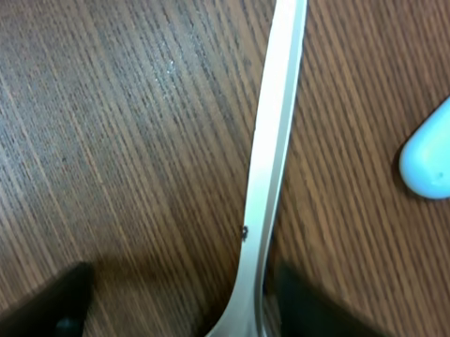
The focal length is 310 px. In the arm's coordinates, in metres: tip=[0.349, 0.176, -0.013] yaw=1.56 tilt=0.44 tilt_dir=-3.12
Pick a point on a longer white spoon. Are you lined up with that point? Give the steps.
Longer white spoon: pixel (241, 321)
Where the gripper would land: (181, 272)
Offset right in the image: about 0.020 m
Offset up in the image: about -0.016 m
Image right, in the arm's axes = (cos(yaw), sin(yaw)) = (cos(1.56), sin(1.56)) = (0.011, 1.000)
Image up, in the arm's axes = (-sin(yaw), cos(yaw)) = (-1.000, 0.011)
Move = offset right * image right + offset up * image up = 0.020 * (0.011, 1.000) + (-0.016) * (-1.000, 0.011) = (0.016, 0.020) m
Target = tip + move = (0.349, 0.176) + (0.016, 0.020) = (0.365, 0.196) m
Length of the move = sqrt(0.016^2 + 0.020^2) = 0.026 m
Lined up (within 0.02 m)? 0.026 >= 0.02, so no
